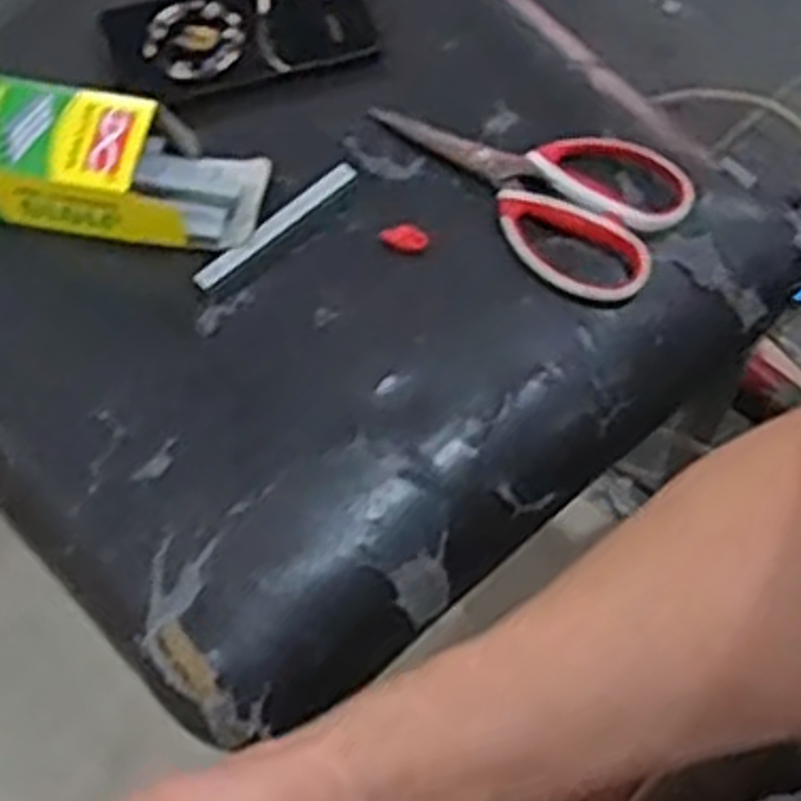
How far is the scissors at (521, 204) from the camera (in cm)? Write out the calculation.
Opposite edges: (371, 108), (648, 280)
Physical size across the view ~ 18.5 cm
Size in the image = sqrt((648 - 371)**2 + (280 - 108)**2) = 326 px
Focal length ~ 1240 px
Depth = focal length * physical size / size in the image = 1240 * 18.5 / 326 = 70.4 cm
